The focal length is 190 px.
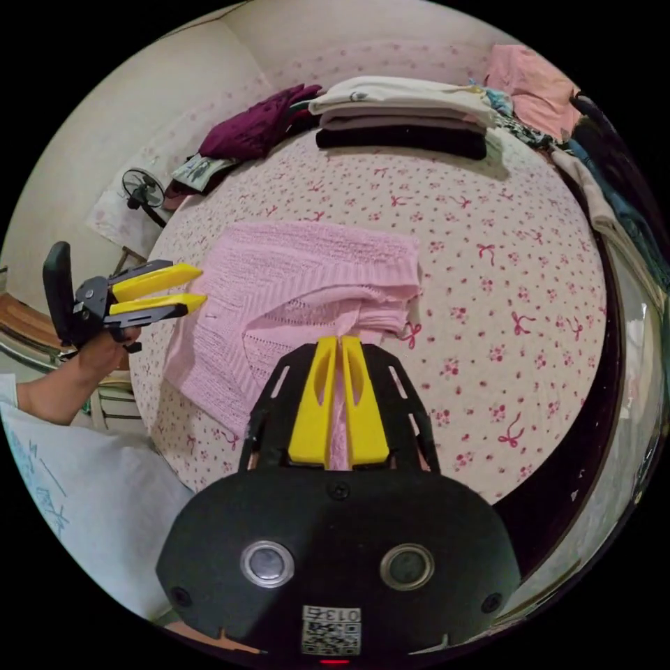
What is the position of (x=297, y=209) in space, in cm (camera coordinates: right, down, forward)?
(-7.1, -23.6, 30.4)

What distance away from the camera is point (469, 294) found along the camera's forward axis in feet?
0.61

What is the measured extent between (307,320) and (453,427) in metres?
0.19

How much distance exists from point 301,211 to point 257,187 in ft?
0.77

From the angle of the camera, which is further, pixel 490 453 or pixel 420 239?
pixel 420 239

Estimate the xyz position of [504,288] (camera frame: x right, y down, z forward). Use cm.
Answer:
(19.6, -6.1, 17.3)

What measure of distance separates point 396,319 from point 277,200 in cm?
35.5

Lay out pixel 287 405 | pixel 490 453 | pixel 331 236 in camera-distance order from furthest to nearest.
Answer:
pixel 331 236 → pixel 490 453 → pixel 287 405

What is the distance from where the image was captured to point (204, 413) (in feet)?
0.84

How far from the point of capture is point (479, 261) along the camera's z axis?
189 millimetres

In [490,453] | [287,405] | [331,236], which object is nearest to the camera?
[287,405]

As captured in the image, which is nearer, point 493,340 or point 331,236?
point 493,340

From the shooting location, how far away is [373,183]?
270 mm

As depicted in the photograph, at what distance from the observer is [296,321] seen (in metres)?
0.21

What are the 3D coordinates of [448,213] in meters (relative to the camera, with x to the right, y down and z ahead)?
(0.159, -0.179, 0.216)

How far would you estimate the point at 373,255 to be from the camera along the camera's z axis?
0.19 m

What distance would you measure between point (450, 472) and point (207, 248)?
577 mm

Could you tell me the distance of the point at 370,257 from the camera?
194 mm

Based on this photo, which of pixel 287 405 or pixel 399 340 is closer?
pixel 287 405

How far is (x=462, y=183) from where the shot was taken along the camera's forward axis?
0.725 feet

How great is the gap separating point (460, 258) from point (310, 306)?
0.625ft

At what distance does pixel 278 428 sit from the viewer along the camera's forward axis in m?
0.07

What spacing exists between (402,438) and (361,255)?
0.605ft
